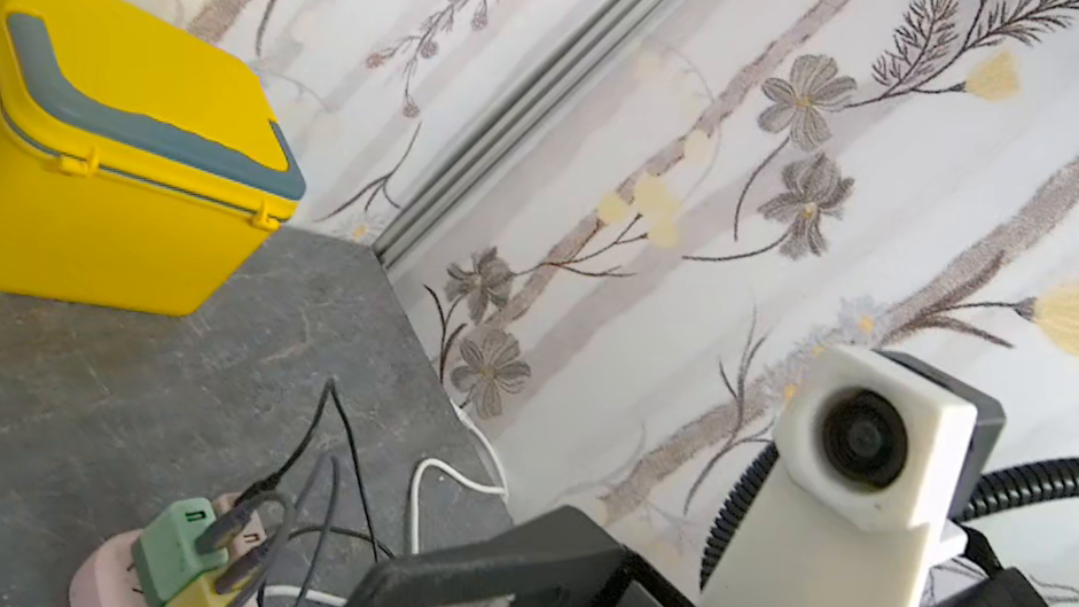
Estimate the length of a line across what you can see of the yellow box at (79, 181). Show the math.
Physical size ≈ 20.6 cm
Edge pixels: (23, 293), (161, 20)
Apparent size = √((161 - 23)² + (293 - 20)²) = 306 px
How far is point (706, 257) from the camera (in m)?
0.89
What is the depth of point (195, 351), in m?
0.64
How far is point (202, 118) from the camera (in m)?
0.55
